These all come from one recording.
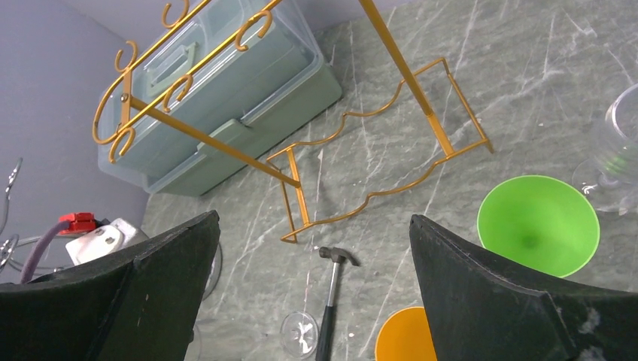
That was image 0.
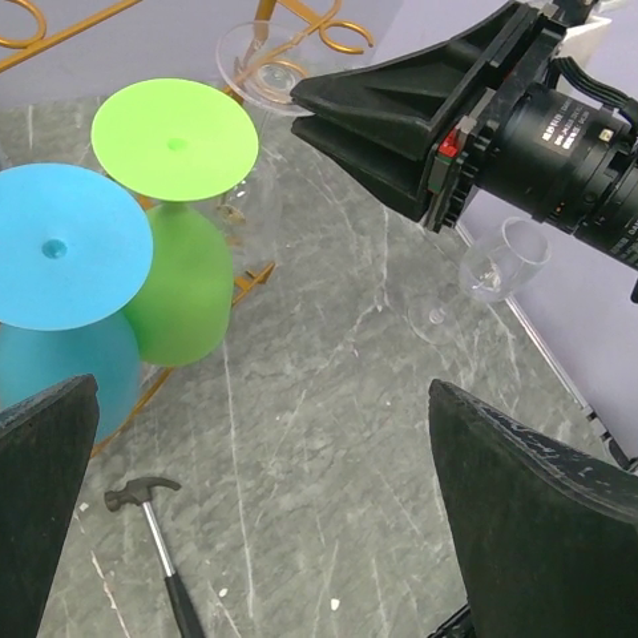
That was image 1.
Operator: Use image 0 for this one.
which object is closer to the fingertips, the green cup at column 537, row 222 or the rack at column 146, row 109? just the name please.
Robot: the rack
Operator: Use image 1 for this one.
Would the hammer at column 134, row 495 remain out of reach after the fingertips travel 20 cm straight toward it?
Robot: yes
